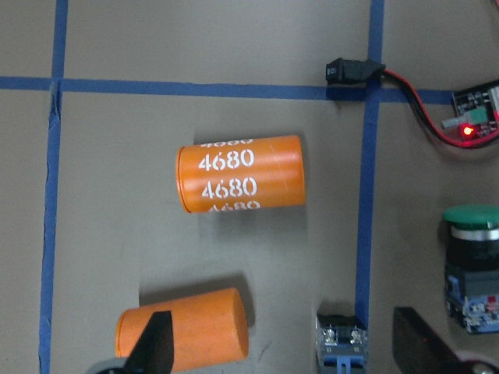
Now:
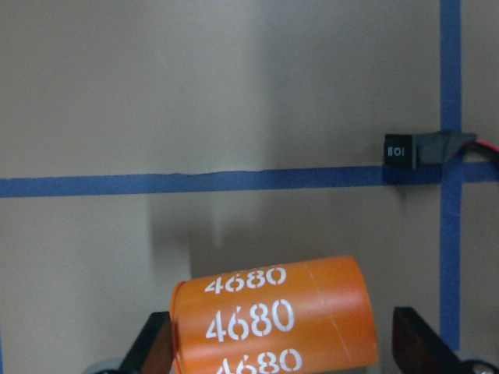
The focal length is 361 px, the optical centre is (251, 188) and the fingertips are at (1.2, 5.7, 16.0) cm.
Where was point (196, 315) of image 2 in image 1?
[193, 161]
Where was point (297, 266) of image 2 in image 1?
[261, 137]
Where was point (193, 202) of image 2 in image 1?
[198, 103]
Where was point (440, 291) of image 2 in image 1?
[360, 176]
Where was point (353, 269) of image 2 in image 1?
[296, 141]
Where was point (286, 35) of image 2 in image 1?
out of view
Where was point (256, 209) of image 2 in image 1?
[240, 110]
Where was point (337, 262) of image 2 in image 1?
[287, 138]
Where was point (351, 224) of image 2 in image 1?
[303, 125]
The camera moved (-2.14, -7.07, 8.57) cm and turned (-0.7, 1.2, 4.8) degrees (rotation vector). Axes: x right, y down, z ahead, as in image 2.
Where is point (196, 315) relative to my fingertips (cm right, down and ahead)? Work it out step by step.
Match in image 1: (193, 161)
Lens distortion: small
With the camera's turn undone = (193, 161) rotated by (0.7, -1.2, -4.8) degrees = (183, 162)
Shift in y = 162 - 315 = -153 px
Pixels from centre = 162 - 188 = -26 px
Depth = (focal length × move down - pixels from centre × move ahead) / shift = (361 × (-7.07) - (-26) × 8.57) / (-153) = (-2552.27 - (-222.82)) / (-153) = -2329.45 / (-153) = 15.2 cm
Right of the camera = (x - centre x) × depth / focal length = (196 - 251) × 15.2 / 361 = -2.3 cm
Down from the camera = (y - centre y) × depth / focal length = (315 - 188) × 15.2 / 361 = 5.3 cm
From the fingertips = (right, down, depth) - fingertips = (-2.3, 5.3, 15.2) - (1.2, 5.7, 16.0) = (-3.5, -0.4, -0.8) cm
Between the fingers? maybe
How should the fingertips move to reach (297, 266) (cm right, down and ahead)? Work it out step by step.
Match in image 1: (261, 137)
Lens distortion: small
With the camera's turn undone = (261, 137) rotated by (0.7, -1.2, -4.8) degrees = (249, 132)
Shift in y = 132 - 266 = -134 px
Pixels from centre = 132 - 188 = -56 px
Depth = (focal length × move down - pixels from centre × move ahead) / shift = (361 × (-7.07) - (-56) × 8.57) / (-134) = (-2552.27 - (-479.92)) / (-134) = -2072.35 / (-134) = 15.5 cm
Right of the camera = (x - centre x) × depth / focal length = (297 - 251) × 15.5 / 361 = 2.0 cm
Down from the camera = (y - centre y) × depth / focal length = (266 - 188) × 15.5 / 361 = 3.3 cm
From the fingertips = (right, down, depth) - fingertips = (2.0, 3.3, 15.5) - (1.2, 5.7, 16.0) = (0.8, -2.4, -0.5) cm
Between the fingers? no
